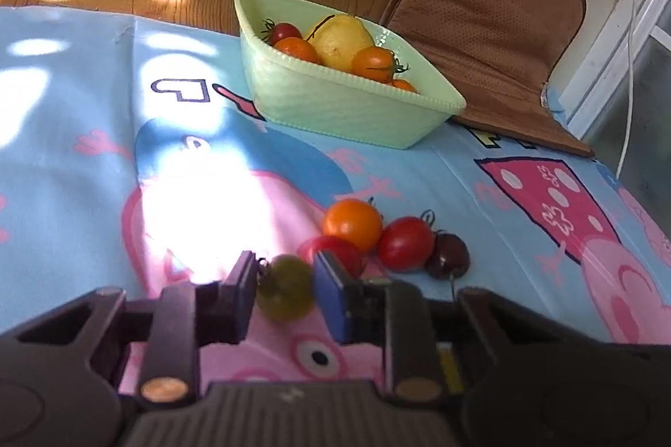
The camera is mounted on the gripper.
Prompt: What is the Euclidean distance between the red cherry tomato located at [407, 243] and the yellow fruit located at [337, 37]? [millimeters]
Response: 191

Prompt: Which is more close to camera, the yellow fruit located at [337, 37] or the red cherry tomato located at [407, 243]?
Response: red cherry tomato

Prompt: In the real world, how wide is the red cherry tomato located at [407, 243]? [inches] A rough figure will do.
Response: 1

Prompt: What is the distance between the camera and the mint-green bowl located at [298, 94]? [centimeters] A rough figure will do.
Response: 27

